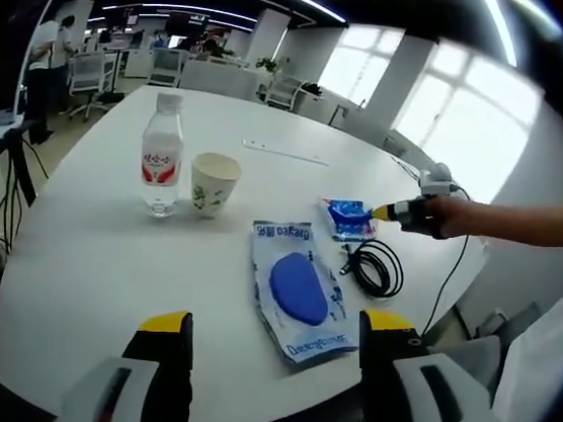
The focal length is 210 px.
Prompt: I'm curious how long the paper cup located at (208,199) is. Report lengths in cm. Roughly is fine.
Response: Around 9 cm

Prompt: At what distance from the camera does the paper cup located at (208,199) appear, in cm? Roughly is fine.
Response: Around 29 cm

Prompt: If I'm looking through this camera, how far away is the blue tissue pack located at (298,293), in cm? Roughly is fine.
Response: Around 26 cm

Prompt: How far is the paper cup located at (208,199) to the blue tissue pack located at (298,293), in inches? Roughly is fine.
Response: Around 7 in

